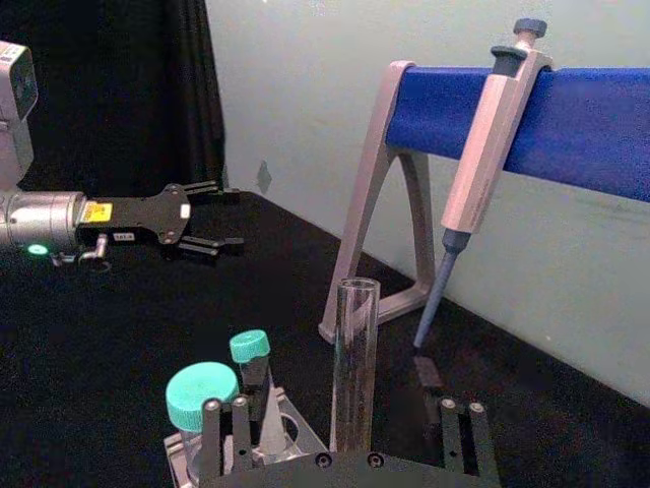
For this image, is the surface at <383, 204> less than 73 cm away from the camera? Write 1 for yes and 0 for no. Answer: 1
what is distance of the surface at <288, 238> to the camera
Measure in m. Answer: Estimated at 0.675 m.
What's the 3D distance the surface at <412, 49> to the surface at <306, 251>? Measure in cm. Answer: I'd say 31.8 cm.
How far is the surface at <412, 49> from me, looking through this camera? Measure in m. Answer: Looks like 0.466 m.
